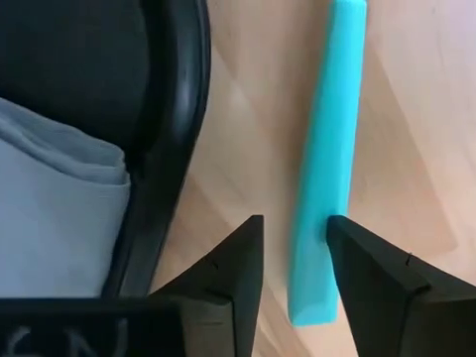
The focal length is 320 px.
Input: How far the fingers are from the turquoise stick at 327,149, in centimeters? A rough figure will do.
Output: 3 cm
